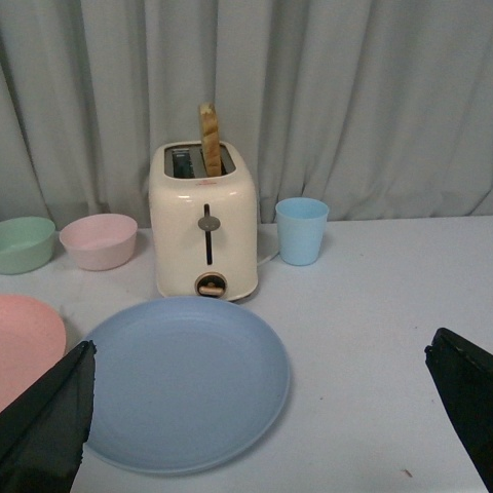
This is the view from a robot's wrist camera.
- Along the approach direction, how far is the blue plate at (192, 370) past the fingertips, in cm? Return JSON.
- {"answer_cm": 24.1}
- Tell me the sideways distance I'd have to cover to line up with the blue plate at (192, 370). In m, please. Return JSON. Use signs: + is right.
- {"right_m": -0.030}
